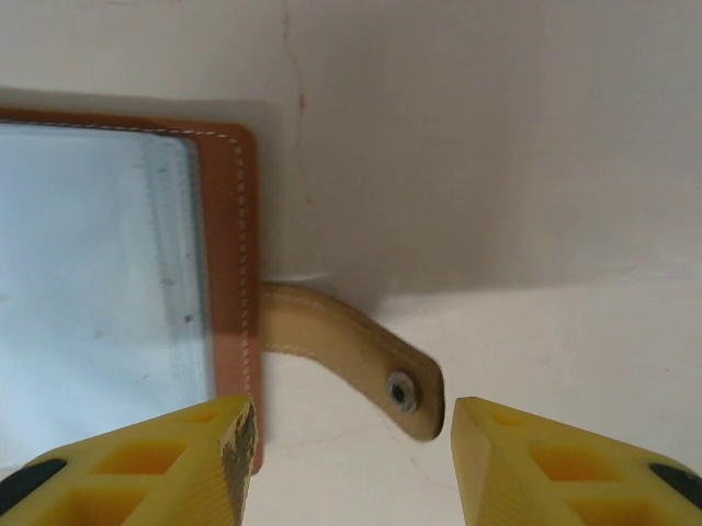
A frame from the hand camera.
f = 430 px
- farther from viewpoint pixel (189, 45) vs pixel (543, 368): pixel (543, 368)
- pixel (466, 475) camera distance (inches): 3.3
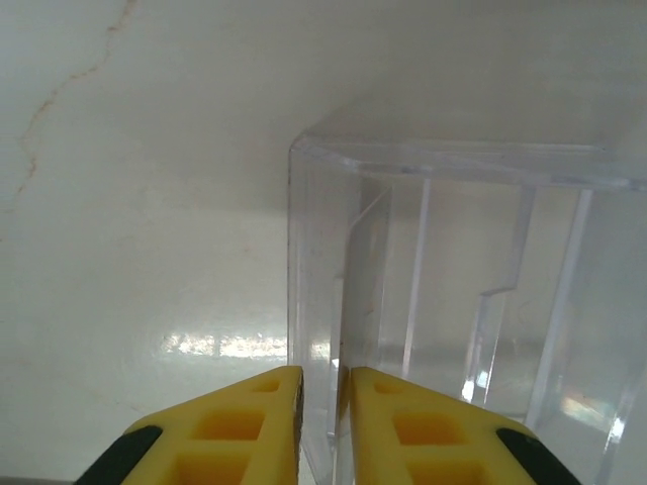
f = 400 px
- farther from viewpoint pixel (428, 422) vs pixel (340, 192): pixel (340, 192)
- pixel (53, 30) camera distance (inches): 4.6
